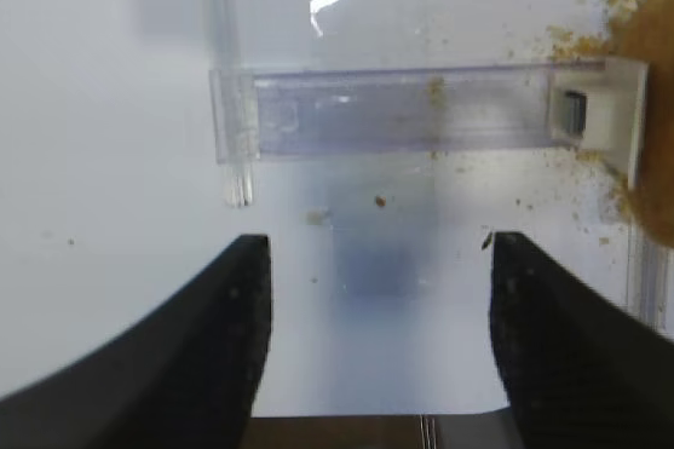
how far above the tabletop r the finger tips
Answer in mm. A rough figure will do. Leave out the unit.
124
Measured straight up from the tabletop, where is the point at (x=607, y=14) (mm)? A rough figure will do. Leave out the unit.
0
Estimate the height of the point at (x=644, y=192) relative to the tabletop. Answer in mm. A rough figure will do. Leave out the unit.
45
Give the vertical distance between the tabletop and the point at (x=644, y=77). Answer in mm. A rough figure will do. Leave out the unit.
51
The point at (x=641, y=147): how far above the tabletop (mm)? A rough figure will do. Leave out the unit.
49
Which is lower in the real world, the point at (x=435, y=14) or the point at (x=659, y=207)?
point at (x=435, y=14)
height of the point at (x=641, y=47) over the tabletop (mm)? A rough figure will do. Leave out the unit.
39
